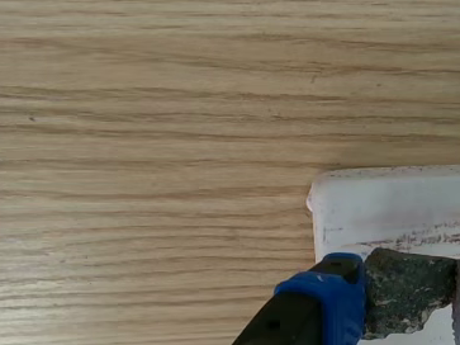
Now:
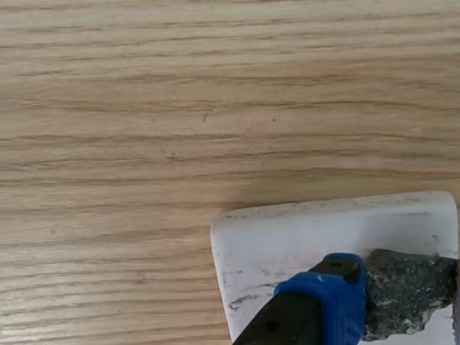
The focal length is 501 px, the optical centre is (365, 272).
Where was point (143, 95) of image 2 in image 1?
[258, 54]
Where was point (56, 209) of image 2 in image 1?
[160, 162]
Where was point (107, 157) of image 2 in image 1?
[215, 113]
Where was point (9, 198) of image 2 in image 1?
[116, 149]
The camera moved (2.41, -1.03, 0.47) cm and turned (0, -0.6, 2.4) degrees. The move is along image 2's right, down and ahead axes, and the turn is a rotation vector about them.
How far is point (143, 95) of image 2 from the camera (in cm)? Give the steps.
Same point in image 1: (258, 54)
Lens distortion: small
Without the rotation = (258, 54) rotated by (0, 0.6, -2.4) degrees = (254, 59)
Disparity in x = 254 − 143 = 111 px
Pixels from centre = 254 − 365 = -111 px
Depth = (focal length × move right − pixels from centre × move ahead) ÷ disparity = (501 × 2.41 − (-111) × 0.47) ÷ 111 = (1207.41 − (-52.17)) ÷ 111 = 1259.58 ÷ 111 = 11.3 cm
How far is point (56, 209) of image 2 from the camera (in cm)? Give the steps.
Same point in image 1: (160, 162)
Lens distortion: small
Without the rotation = (160, 162) rotated by (0, 0.6, -2.4) degrees = (162, 171)
Disparity in x = 162 − 56 = 106 px
Pixels from centre = 162 − 365 = -203 px
Depth = (focal length × move right − pixels from centre × move ahead) ÷ disparity = (501 × 2.41 − (-203) × 0.47) ÷ 106 = (1207.41 − (-95.41)) ÷ 106 = 1302.82 ÷ 106 = 12.3 cm
